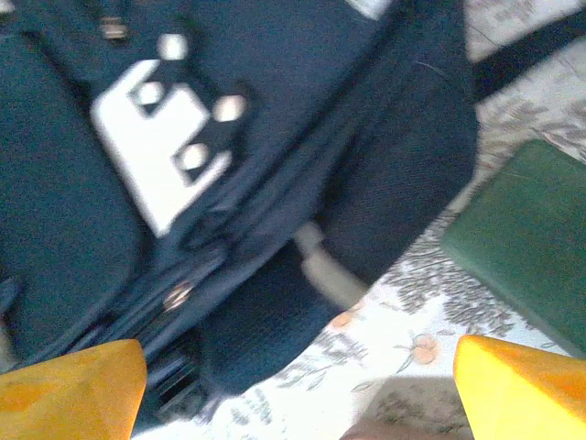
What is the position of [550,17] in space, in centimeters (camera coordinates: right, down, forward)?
(14.5, -11.4, 20.1)

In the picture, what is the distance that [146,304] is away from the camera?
7.27 inches

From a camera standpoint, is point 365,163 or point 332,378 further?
point 332,378

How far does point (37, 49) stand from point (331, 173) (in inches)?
9.51

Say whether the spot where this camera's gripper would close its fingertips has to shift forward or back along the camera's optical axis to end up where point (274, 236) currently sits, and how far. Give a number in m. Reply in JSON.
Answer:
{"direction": "forward", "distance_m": 0.079}

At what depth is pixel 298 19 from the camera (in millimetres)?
171

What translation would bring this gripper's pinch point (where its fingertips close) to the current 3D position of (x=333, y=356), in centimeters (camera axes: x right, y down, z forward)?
(2.0, 4.1, 10.6)

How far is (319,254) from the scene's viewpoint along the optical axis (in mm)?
146

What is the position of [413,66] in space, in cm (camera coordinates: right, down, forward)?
(5.0, -6.5, 15.1)

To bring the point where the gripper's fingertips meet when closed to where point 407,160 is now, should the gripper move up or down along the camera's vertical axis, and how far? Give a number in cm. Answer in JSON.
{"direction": "up", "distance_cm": 5.9}

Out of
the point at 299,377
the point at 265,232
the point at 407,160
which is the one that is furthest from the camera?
the point at 299,377

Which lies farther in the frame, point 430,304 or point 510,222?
point 430,304

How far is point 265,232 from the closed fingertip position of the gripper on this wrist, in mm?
87

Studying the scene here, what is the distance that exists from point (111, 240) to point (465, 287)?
0.634 ft

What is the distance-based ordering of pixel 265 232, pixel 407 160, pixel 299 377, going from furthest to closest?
pixel 299 377 → pixel 265 232 → pixel 407 160

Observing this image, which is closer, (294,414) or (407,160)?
(407,160)

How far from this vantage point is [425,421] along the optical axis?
18.0 cm

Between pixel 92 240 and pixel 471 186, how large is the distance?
214mm

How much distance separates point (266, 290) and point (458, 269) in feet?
0.337

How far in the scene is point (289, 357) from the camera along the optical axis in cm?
15.5

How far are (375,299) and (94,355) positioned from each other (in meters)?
0.150

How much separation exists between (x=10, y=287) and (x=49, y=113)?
0.372ft

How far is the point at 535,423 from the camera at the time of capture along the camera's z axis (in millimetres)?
65

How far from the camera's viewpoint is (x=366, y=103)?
16.0cm

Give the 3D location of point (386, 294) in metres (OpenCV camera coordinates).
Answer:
(0.050, 0.041, 0.198)

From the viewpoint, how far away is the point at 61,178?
0.217 m

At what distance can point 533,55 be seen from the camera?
198mm
